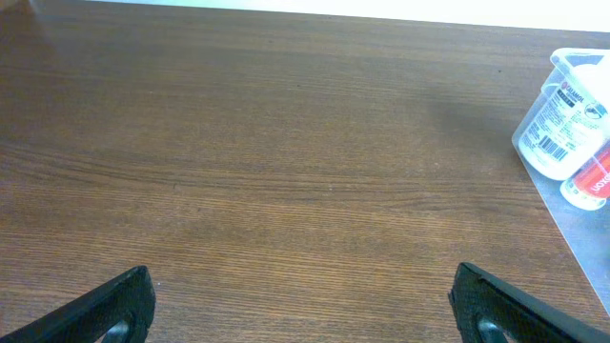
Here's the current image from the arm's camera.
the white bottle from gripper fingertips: 0.304 m
